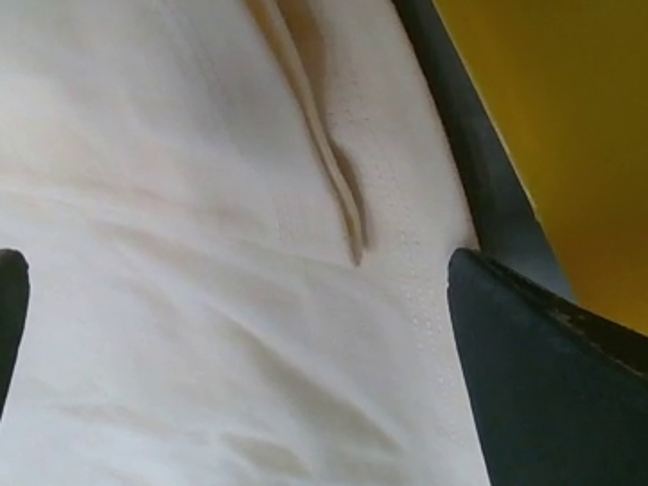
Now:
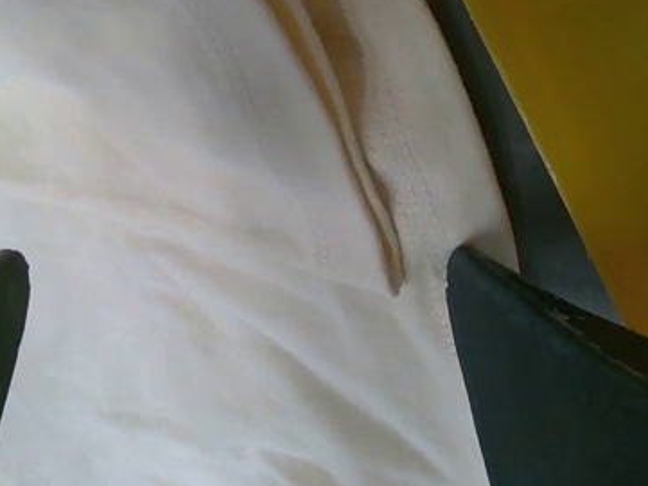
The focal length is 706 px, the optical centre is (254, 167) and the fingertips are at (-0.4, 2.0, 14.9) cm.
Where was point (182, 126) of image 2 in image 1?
[148, 111]
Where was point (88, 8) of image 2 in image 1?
out of view
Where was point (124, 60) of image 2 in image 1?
[94, 43]
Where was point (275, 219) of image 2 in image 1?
[240, 197]
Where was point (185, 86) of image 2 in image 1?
[154, 68]
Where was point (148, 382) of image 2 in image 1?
[109, 372]
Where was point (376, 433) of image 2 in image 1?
[337, 410]
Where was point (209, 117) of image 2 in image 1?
[177, 98]
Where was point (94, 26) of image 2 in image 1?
[60, 13]
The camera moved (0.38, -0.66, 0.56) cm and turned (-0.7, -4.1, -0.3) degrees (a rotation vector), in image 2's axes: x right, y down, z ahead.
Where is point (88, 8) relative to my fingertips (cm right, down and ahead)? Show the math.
Match in image 1: out of view, so can't triangulate
Estimated depth ≈ 14.9 cm
Right of the camera = (x - centre x) * depth / focal length = (88 - 254) * 14.9 / 706 = -3.5 cm
Down from the camera = (y - centre y) * depth / focal length = (8 - 167) * 14.9 / 706 = -3.4 cm
From the fingertips = (right, down, depth) - fingertips = (-3.5, -3.4, 14.9) - (-0.4, 2.0, 14.9) = (-3.1, -5.4, 0.0) cm
Between the fingers? no
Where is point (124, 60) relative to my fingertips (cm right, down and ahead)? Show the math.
Match in image 1: (94, 43)
Lens distortion: small
Without the rotation = (94, 43) rotated by (0.7, 4.1, 0.3) degrees = (147, 35)
Disparity in y = 35 - 60 = -25 px
Pixels from centre = 35 - 167 = -132 px
Depth = (focal length * move down - pixels from centre * move ahead) / disparity = (706 * (-0.66) - (-132) * 0.56) / (-25) = (-465.96 - (-73.92)) / (-25) = -392.04 / (-25) = 15.7 cm
Right of the camera = (x - centre x) * depth / focal length = (124 - 254) * 15.7 / 706 = -2.9 cm
Down from the camera = (y - centre y) * depth / focal length = (60 - 167) * 15.7 / 706 = -2.4 cm
From the fingertips = (right, down, depth) - fingertips = (-2.9, -2.4, 15.7) - (-0.4, 2.0, 14.9) = (-2.5, -4.4, 0.8) cm
Between the fingers? no
